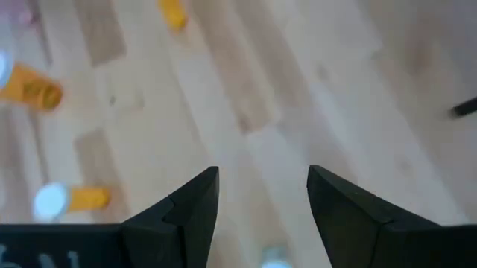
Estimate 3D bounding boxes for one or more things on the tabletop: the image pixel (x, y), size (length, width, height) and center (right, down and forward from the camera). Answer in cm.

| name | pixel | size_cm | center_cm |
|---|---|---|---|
| yellow plastic object | [82, 199] | [2.0, 0.8, 5.3] | [-13.7, 6.1, 22.4] |

